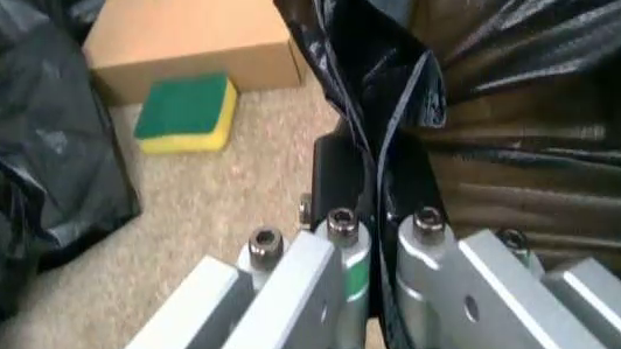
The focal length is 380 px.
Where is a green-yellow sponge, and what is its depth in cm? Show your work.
Position in the image: (187, 110)
Opposite edges: (139, 116), (235, 111)
Apparent size = sqrt((235 - 139)^2 + (116 - 111)^2) = 96 px
Real size: about 11.7 cm
Depth = focal length * real size / apparent size = 380 * 11.7 / 96 = 46.3 cm
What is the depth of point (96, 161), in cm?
40.5
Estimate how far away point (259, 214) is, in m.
0.375
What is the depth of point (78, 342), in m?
0.342
